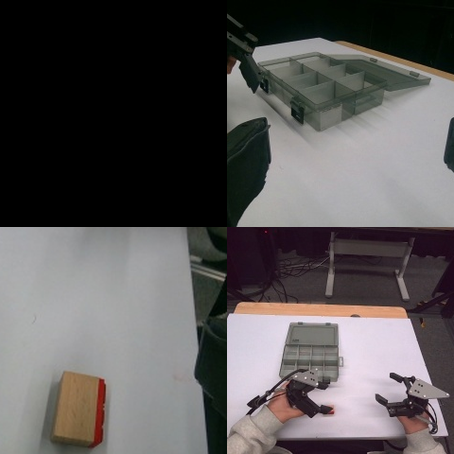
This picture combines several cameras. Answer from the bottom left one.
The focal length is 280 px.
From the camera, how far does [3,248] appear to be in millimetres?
202

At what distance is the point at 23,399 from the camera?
0.15 m

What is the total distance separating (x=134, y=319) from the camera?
20.7cm

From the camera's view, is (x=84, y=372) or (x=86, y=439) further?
(x=84, y=372)

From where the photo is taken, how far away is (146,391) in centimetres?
17.9

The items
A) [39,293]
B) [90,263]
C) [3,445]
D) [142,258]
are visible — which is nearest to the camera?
[3,445]

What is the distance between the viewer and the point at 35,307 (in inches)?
7.24

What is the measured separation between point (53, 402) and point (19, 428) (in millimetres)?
23

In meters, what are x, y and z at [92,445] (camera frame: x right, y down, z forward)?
(-0.011, 0.054, 0.144)

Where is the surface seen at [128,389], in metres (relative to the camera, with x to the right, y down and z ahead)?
(0.008, 0.031, 0.175)

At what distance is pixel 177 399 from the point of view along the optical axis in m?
0.18

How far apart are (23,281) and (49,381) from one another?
77 millimetres

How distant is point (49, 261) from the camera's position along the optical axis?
0.21 m

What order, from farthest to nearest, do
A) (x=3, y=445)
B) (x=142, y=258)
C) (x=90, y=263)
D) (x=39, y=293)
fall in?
(x=142, y=258) > (x=90, y=263) > (x=39, y=293) > (x=3, y=445)

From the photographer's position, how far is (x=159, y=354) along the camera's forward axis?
0.20 m

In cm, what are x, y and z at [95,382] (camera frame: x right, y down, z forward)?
(-1.0, 2.3, 15.5)

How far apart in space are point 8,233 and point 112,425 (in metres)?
0.16

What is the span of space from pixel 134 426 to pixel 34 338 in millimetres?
80

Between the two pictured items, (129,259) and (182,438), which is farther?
(129,259)

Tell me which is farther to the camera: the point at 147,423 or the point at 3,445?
the point at 147,423

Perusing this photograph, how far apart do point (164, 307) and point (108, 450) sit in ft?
0.38

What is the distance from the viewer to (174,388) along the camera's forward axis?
0.613 feet

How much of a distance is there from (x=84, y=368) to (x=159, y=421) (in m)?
0.05
